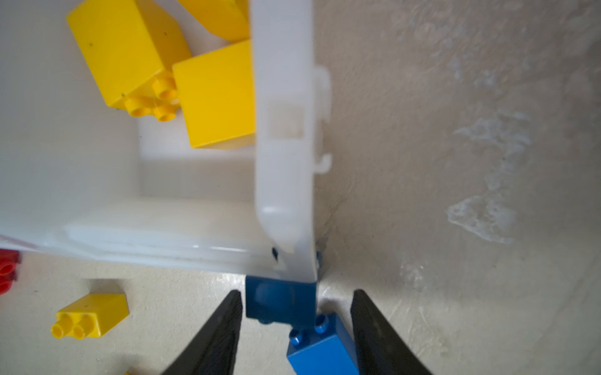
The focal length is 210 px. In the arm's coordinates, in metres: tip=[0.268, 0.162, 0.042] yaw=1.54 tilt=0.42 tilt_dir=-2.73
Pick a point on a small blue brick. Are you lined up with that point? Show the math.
Small blue brick: pixel (324, 353)
Spot straight below the gripper: (295, 305)
Error right in the image ≈ 0.012 m
Error up in the image ≈ -0.036 m
Image right, in the arm's axes = (cos(yaw), sin(yaw)) = (cos(1.54), sin(1.54)) = (0.031, 1.000)
Image up, in the arm's axes = (-sin(yaw), cos(yaw)) = (-1.000, 0.031)
Move = error right · image right + error up · image up = 0.012 · (0.031, 1.000) + (-0.036) · (-1.000, 0.031) = (0.036, 0.011) m
Goal = tip + move = (0.268, 0.162) + (0.036, 0.011) = (0.304, 0.173) m
Length of the move = √(0.036² + 0.011²) = 0.038 m
Lined up (within 0.02 m)? 0.038 ≥ 0.02, so no
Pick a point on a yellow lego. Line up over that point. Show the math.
Yellow lego: pixel (86, 319)
Spot straight below the gripper: (295, 305)
Error right in the image ≈ -0.134 m
Error up in the image ≈ -0.031 m
Image right, in the arm's axes = (cos(yaw), sin(yaw)) = (cos(1.54), sin(1.54)) = (0.031, 1.000)
Image up, in the arm's axes = (-sin(yaw), cos(yaw)) = (-1.000, 0.031)
Move = error right · image right + error up · image up = -0.134 · (0.031, 1.000) + (-0.031) · (-1.000, 0.031) = (0.027, -0.135) m
Goal = tip + move = (0.268, 0.162) + (0.027, -0.135) = (0.295, 0.027) m
Length of the move = √(0.027² + (-0.135)²) = 0.138 m
Lined up already (within 0.02 m)? 0.138 ≥ 0.02, so no
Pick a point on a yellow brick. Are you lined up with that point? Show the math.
Yellow brick: pixel (213, 77)
Spot straight below the gripper: (295, 305)
Error right in the image ≈ -0.031 m
Error up in the image ≈ 0.090 m
Image right, in the arm's axes = (cos(yaw), sin(yaw)) = (cos(1.54), sin(1.54)) = (0.031, 1.000)
Image up, in the arm's axes = (-sin(yaw), cos(yaw)) = (-1.000, 0.031)
Move = error right · image right + error up · image up = -0.031 · (0.031, 1.000) + 0.090 · (-1.000, 0.031) = (-0.091, -0.028) m
Goal = tip + move = (0.268, 0.162) + (-0.091, -0.028) = (0.177, 0.134) m
Length of the move = √((-0.091)² + (-0.028)²) = 0.095 m
Lined up (within 0.02 m)? 0.095 ≥ 0.02, so no
